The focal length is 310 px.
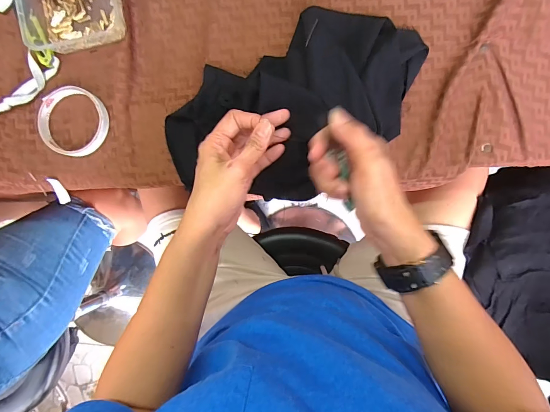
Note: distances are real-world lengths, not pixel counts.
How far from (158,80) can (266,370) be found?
36.4cm

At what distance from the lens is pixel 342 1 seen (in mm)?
384

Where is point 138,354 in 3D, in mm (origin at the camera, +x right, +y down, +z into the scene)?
(-133, 145, 304)

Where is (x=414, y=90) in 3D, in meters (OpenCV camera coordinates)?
(0.173, -0.144, 0.380)

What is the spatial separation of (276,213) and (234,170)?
2.481ft

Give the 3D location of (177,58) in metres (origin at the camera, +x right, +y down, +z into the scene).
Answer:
(-0.123, -0.189, 0.398)

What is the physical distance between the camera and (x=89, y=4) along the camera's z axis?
0.395m

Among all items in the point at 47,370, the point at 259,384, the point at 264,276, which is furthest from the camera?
the point at 47,370

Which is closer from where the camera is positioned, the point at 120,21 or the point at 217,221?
the point at 217,221

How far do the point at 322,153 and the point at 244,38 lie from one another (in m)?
0.207

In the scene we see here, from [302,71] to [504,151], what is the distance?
0.867 ft

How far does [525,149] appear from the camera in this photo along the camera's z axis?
36.7 cm

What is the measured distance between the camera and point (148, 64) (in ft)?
1.329

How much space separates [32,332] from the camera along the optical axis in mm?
552

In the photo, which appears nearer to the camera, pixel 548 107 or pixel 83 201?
pixel 548 107

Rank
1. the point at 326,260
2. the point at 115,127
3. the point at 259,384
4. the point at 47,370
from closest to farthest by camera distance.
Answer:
the point at 259,384 < the point at 115,127 < the point at 326,260 < the point at 47,370

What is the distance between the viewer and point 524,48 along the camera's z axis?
1.194 feet

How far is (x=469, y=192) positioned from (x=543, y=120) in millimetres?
142

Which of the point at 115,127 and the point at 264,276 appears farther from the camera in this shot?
the point at 264,276

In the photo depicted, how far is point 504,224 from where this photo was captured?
46.3 cm

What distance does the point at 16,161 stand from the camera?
401mm

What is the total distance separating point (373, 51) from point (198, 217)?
0.274 meters

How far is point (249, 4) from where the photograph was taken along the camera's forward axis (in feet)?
1.293
